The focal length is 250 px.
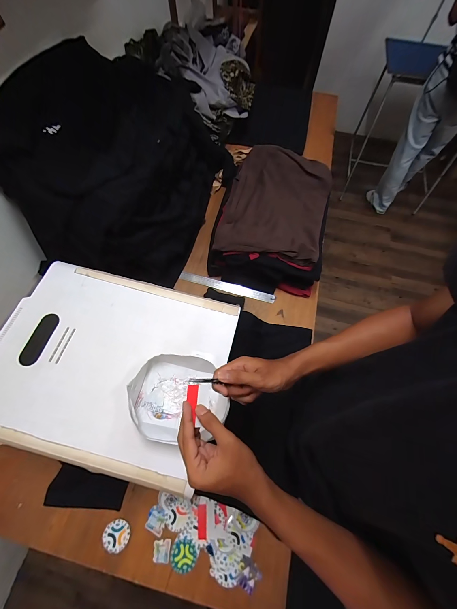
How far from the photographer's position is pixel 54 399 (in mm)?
515

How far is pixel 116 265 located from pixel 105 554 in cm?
67.5

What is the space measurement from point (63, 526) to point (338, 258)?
1.901 meters

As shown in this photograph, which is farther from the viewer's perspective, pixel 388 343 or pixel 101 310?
pixel 101 310

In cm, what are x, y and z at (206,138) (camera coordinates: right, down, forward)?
(-8.2, -62.5, 93.2)

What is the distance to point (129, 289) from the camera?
61.5 centimetres

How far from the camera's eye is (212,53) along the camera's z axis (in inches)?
41.55

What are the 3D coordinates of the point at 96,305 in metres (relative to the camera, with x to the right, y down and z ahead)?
(-0.317, 0.002, 0.594)

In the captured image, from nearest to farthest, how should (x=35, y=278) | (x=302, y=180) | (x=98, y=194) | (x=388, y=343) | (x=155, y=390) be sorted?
(x=388, y=343) → (x=155, y=390) → (x=98, y=194) → (x=35, y=278) → (x=302, y=180)

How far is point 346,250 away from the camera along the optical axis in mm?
1856

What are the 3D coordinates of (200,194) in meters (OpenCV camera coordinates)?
(-0.103, -0.402, 0.905)

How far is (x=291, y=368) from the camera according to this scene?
15.77 inches

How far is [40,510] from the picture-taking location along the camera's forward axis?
565mm

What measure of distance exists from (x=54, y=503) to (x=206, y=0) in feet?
7.227

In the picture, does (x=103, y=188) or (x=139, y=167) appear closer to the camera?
(x=103, y=188)

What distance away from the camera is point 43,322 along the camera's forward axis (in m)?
0.576

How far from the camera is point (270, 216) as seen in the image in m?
0.832

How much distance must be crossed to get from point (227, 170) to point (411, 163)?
1.514 metres

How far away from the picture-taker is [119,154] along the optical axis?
2.063 ft

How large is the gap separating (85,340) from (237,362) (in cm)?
37.6

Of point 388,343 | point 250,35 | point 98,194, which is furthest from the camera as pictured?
point 250,35

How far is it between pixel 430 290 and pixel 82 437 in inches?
83.12

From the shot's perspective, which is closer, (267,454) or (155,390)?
(155,390)
